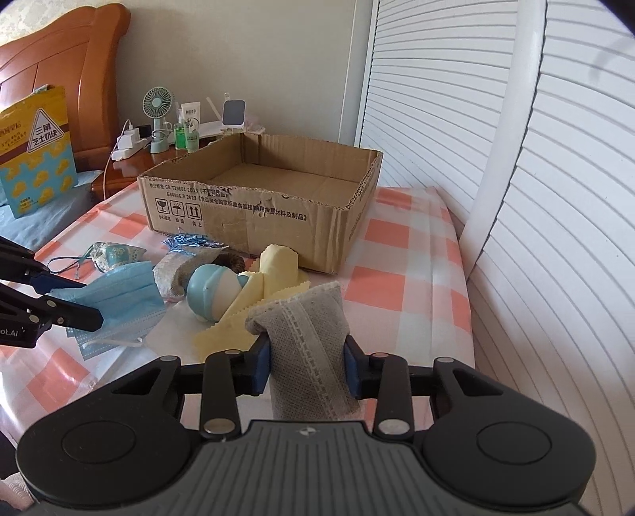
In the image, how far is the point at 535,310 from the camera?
250mm

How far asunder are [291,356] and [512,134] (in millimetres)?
341

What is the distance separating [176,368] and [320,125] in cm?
105.8

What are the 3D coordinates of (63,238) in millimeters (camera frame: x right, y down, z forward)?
(-354, -48, 314)

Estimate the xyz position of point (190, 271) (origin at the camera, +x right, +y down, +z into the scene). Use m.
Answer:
(-0.108, 0.000, 0.253)

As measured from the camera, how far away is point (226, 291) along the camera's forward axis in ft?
0.707

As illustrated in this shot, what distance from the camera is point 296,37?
29.98 inches

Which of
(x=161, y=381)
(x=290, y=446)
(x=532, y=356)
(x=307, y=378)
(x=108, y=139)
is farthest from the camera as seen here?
(x=108, y=139)

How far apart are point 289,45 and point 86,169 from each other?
2.588ft

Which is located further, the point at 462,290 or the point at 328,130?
the point at 328,130

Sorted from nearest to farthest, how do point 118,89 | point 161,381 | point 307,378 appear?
point 161,381
point 307,378
point 118,89

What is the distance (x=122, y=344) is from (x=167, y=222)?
0.171 meters

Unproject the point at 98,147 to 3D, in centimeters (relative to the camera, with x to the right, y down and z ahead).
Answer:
(-66.8, -39.0, 69.8)

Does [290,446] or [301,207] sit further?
[301,207]

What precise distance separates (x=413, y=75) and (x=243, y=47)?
1.942ft

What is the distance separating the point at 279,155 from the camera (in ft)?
1.575

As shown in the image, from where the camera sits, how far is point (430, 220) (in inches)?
15.98

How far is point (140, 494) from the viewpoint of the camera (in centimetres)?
3.5

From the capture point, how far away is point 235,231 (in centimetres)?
29.2

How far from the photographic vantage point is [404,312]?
0.854 ft

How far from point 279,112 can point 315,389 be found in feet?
3.345

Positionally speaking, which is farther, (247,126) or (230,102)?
(247,126)

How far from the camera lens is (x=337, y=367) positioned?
0.132 meters
